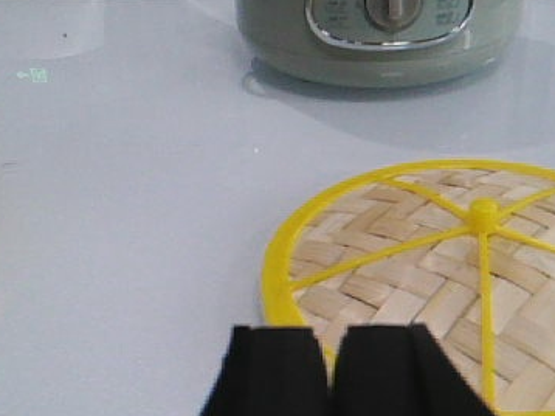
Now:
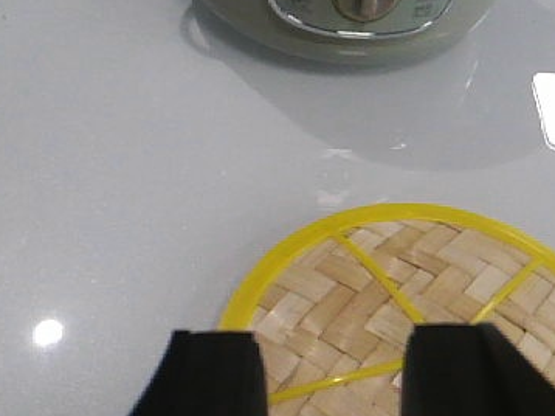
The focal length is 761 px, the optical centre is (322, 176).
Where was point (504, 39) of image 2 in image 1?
[533, 71]
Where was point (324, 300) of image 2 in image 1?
[368, 211]
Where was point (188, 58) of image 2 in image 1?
[247, 99]
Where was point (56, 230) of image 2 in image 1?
[129, 202]
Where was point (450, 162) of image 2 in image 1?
[488, 145]
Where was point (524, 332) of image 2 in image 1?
out of view
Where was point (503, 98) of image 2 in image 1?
[535, 105]
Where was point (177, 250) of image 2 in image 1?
[235, 210]
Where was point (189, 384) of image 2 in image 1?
on the gripper
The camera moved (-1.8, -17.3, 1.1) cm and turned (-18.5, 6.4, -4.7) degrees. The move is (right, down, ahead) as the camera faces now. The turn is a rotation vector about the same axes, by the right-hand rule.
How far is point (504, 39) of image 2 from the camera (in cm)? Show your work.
Match in image 1: (533, 71)
Lens distortion: small
Without the rotation = (533, 71) rotated by (18.5, -6.4, 4.7) degrees = (478, -178)
Shift in y = -178 - 39 = -217 px
Pixels from centre = -178 - 176 = -354 px
Depth = (focal length * move down - pixels from centre * move ahead) / shift = (761 * (-17.3) - (-354) * 1.1) / (-217) = (-13165.3 - (-389.4)) / (-217) = -12775.9 / (-217) = 58.9 cm
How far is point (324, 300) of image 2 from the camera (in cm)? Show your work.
Match in image 1: (368, 211)
Lens distortion: small
Without the rotation = (368, 211) rotated by (18.5, -6.4, 4.7) degrees = (290, -40)
Shift in y = -40 - 300 = -340 px
Pixels from centre = -40 - 176 = -216 px
Depth = (focal length * move down - pixels from centre * move ahead) / shift = (761 * (-17.3) - (-216) * 1.1) / (-340) = (-13165.3 - (-237.6)) / (-340) = -12927.7 / (-340) = 38.0 cm
